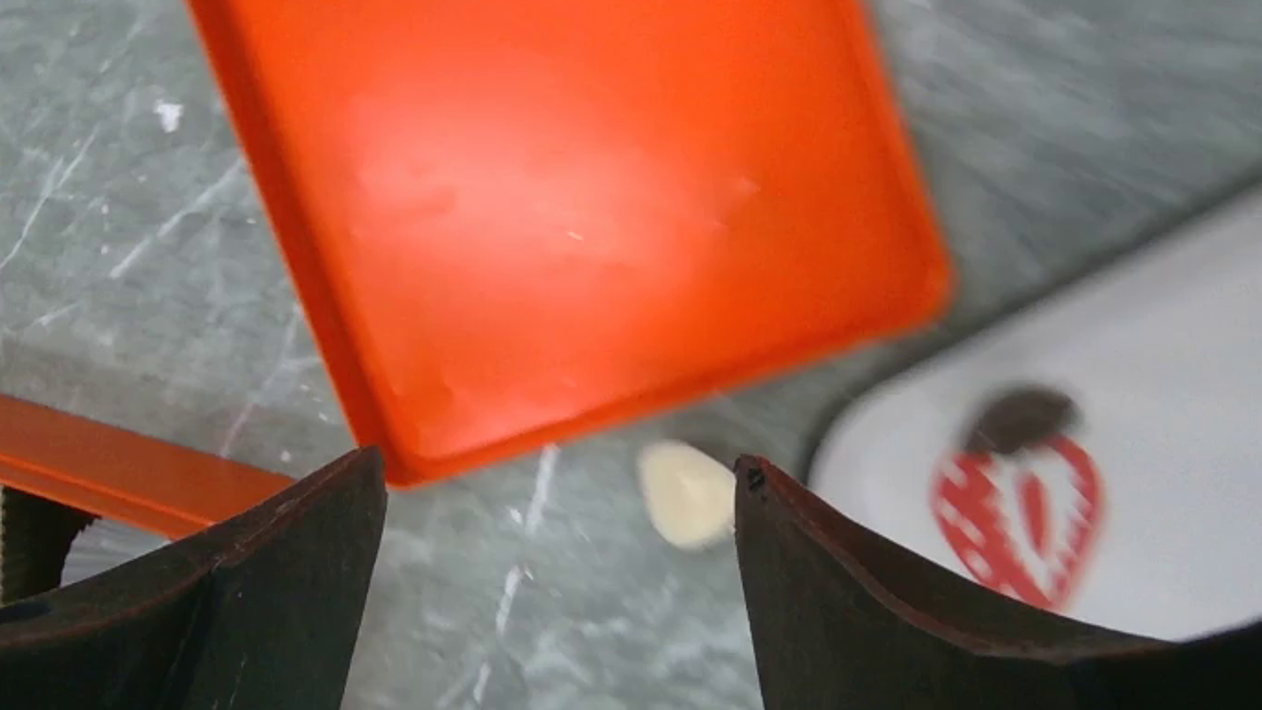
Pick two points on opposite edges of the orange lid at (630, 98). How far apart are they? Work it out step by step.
Real size: about 20.6 cm
Edge pixels: (271, 218), (865, 21)
Apparent size = sqrt((865 - 271)^2 + (218 - 21)^2) = 626 px
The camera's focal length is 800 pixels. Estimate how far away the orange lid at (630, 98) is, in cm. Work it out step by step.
Distance = focal length * real size / apparent size = 800 * 20.6 / 626 = 26.3 cm
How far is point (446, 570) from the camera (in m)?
0.298
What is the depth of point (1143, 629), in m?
0.237
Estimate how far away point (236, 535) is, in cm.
10.0
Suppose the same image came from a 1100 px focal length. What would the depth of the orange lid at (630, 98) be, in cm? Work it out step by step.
Distance = focal length * real size / apparent size = 1100 * 20.6 / 626 = 36.2 cm
